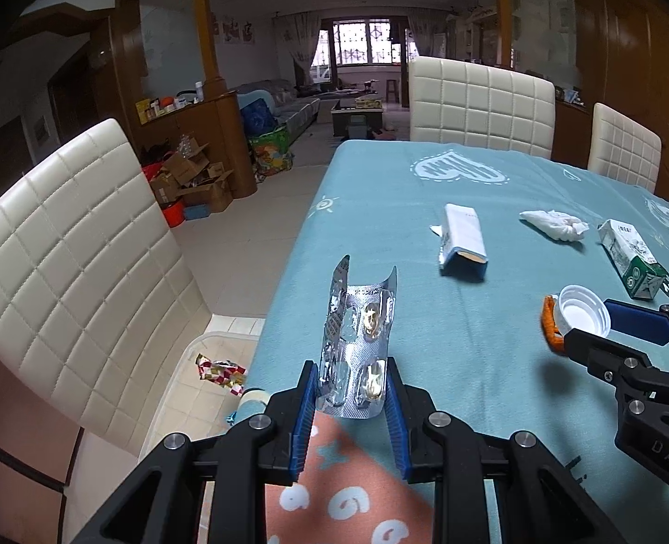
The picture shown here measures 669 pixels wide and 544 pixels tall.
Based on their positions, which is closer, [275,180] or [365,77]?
[275,180]

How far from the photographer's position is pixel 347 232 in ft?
0.971

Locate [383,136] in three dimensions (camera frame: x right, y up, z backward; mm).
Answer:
(525, 1531, -2934)

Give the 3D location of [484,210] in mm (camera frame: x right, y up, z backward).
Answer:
(184, 79, -314)

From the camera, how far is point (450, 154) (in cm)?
47.3

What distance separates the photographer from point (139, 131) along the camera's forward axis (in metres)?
1.784

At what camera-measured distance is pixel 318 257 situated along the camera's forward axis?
27.0 centimetres

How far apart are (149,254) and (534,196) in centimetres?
64.1

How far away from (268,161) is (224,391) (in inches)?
90.80

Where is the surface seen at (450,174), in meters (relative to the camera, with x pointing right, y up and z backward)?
(0.175, 0.153, -0.398)

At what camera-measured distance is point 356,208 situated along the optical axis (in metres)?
0.332

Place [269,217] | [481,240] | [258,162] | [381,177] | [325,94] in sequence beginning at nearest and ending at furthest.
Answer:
[481,240]
[381,177]
[269,217]
[258,162]
[325,94]

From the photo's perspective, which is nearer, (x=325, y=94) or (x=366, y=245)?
(x=366, y=245)

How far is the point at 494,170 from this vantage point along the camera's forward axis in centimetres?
41.3

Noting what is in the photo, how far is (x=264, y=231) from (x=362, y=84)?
4.641 metres

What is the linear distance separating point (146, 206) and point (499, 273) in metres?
0.533

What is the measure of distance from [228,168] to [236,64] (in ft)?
8.136

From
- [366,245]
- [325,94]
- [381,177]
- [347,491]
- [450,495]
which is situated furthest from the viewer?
[325,94]

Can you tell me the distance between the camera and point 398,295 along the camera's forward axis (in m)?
0.222

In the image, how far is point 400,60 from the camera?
4346 mm

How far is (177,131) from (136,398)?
84.62 inches

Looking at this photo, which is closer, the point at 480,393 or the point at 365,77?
the point at 480,393

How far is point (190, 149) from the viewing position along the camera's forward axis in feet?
5.903
